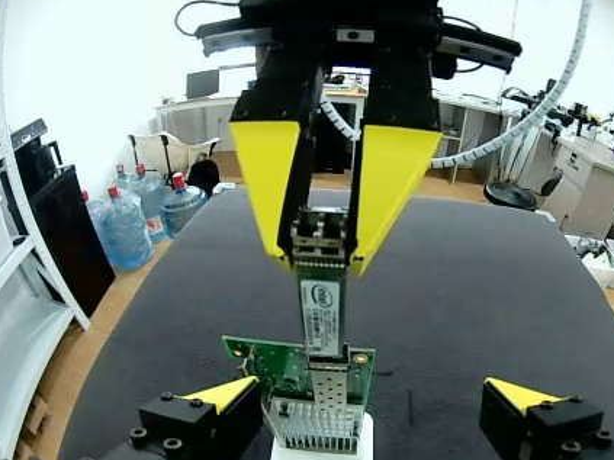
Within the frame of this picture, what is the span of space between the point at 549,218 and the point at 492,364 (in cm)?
43.4

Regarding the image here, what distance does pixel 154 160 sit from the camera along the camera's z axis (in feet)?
6.058

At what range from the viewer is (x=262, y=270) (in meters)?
0.389

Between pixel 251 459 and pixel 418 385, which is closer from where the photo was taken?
pixel 251 459

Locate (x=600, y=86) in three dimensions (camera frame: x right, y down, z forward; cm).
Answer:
(262.7, -156.9, 165.2)

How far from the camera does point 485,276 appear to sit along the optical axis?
35.5cm

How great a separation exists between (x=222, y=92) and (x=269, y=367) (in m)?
2.727

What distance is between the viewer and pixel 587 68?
5.411ft

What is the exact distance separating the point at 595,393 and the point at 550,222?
40.0 centimetres

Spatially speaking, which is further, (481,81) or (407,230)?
(481,81)

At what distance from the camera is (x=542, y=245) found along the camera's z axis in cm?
40.8

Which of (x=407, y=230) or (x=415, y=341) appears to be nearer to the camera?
(x=415, y=341)

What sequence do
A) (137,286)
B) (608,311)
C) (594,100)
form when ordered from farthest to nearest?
(594,100) > (137,286) > (608,311)

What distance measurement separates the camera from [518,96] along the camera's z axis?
1736 millimetres

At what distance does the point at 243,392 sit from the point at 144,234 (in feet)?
5.881

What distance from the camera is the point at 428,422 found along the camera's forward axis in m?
0.204

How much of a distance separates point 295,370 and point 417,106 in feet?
0.401

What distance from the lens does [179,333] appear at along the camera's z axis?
308 millimetres

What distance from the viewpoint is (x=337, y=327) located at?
0.107 meters

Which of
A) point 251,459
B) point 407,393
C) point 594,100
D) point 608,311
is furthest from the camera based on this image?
point 594,100

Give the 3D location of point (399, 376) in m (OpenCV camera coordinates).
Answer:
(0.082, 0.135, 0.248)

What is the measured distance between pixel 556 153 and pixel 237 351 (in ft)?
7.310

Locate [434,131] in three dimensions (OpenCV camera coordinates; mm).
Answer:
(43, -36, 97)
